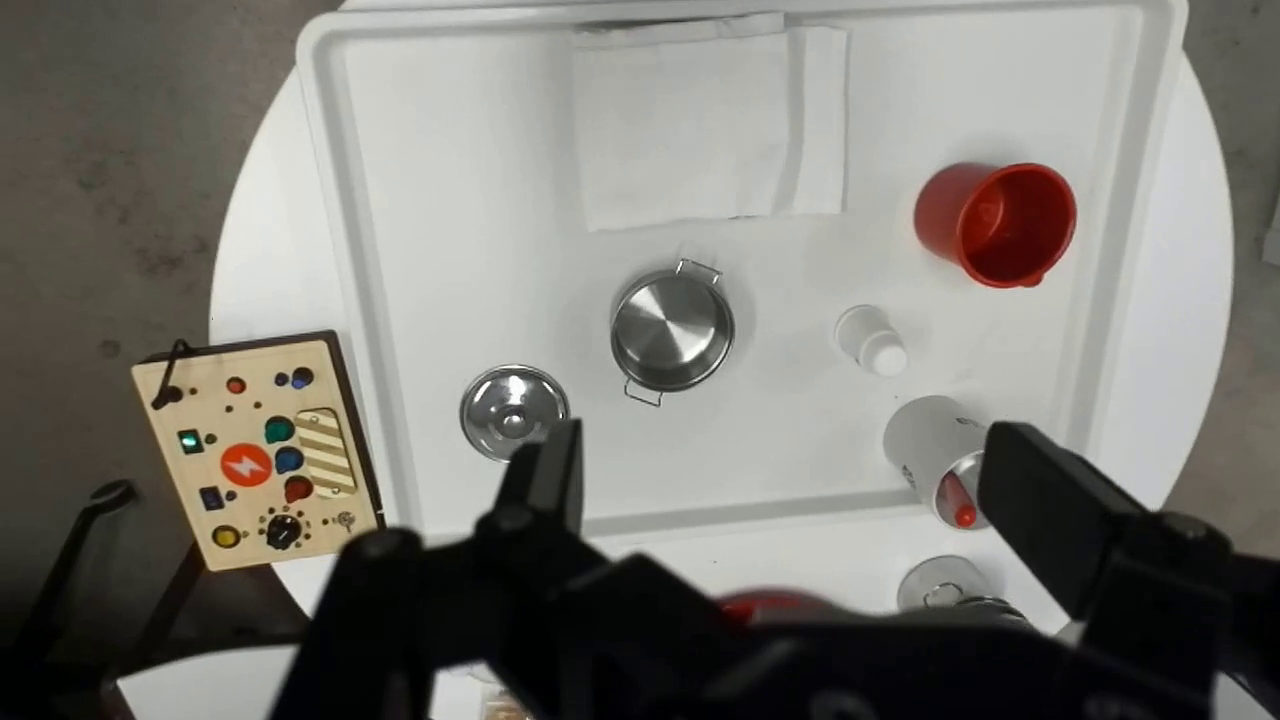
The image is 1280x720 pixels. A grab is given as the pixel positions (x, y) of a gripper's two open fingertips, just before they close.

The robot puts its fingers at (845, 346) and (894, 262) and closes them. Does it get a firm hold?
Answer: No

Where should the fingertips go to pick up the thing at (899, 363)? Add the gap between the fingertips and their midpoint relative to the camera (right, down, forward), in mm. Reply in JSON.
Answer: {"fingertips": [[830, 367], [917, 320]], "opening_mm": 77, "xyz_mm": [186, -14, 588]}

